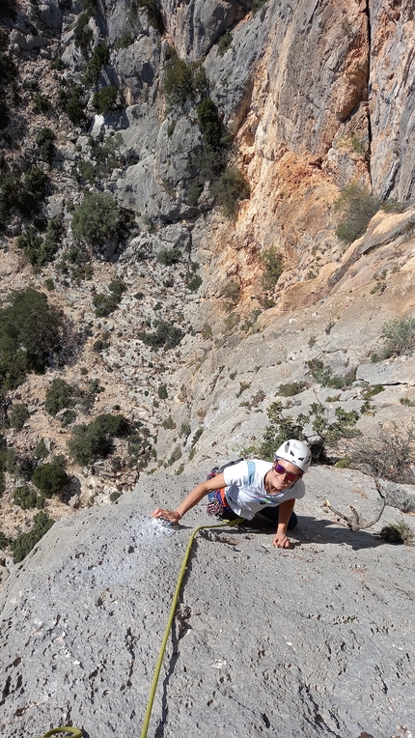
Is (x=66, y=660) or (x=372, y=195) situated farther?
(x=372, y=195)

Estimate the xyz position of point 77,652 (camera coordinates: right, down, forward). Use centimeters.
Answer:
(-64, 139, 187)

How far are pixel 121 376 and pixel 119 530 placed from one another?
578 inches

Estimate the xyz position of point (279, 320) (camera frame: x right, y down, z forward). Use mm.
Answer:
(2323, -1575, 12336)

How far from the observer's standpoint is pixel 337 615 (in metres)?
2.24

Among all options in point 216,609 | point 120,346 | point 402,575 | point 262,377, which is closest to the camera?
point 216,609

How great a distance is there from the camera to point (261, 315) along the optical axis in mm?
13414

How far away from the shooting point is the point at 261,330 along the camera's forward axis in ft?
41.9

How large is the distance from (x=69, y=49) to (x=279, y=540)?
29.2 m

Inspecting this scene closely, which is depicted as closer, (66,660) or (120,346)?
(66,660)

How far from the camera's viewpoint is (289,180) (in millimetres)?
13680

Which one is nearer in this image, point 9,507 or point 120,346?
point 9,507

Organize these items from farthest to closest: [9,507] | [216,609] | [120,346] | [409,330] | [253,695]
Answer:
[120,346], [9,507], [409,330], [216,609], [253,695]

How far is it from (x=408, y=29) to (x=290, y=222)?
5.69 metres

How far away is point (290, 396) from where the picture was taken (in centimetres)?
857

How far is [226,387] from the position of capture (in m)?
11.8

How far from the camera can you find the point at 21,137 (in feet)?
71.6

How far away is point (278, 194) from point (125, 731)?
1506 centimetres

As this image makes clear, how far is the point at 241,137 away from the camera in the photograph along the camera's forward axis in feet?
54.3

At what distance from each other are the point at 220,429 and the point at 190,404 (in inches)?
198

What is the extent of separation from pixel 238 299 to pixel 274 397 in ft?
25.1

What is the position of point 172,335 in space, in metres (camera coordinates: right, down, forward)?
(-1.61, -1.52, 17.48)

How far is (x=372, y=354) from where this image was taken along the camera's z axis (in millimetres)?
8164
